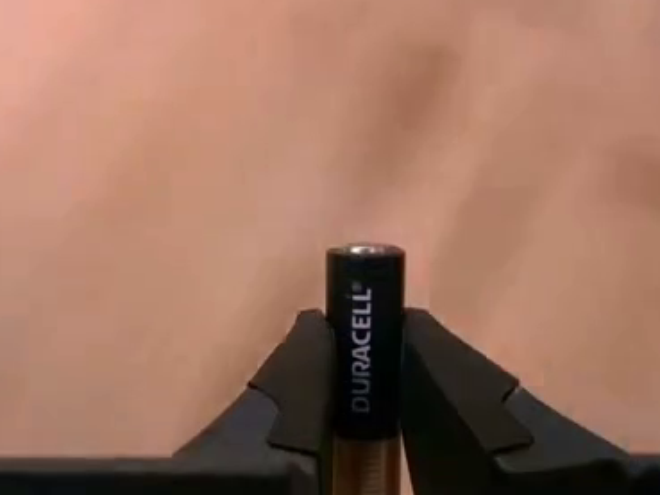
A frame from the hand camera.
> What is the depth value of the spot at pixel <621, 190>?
31.6 cm
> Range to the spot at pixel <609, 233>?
30.7 cm
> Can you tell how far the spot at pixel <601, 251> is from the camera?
30.3 cm
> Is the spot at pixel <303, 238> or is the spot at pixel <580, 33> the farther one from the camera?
the spot at pixel <580, 33>
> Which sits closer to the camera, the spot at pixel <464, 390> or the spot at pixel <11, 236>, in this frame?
the spot at pixel <464, 390>
